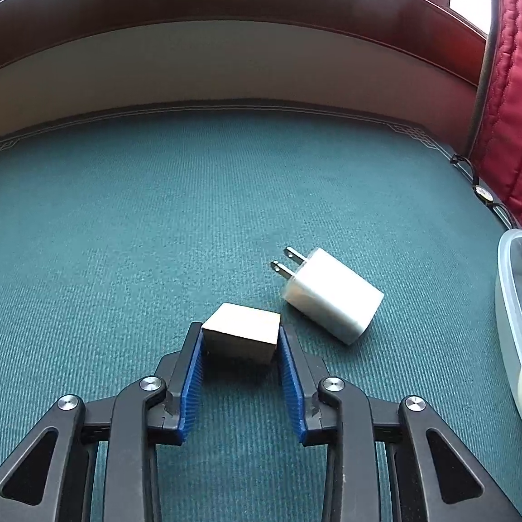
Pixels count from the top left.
Query: If this camera image were flipped horizontally once, which side of the white plug charger at column 330, row 296 would the small wooden cube at column 242, row 333 be on: right or left?
A: right
B: left
Result: A
Query: If this camera image were flipped horizontally once, which side of the white plug charger at column 330, row 296 would the small wooden cube at column 242, row 333 be on: right or left?
A: right
B: left
Result: A
